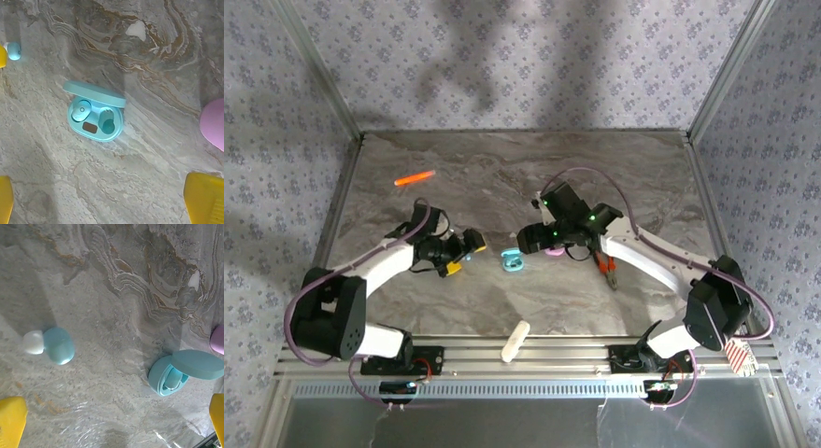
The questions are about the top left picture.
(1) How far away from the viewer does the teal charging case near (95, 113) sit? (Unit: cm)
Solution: ~22.6 cm.
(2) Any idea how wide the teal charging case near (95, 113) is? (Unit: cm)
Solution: ~5.7 cm.
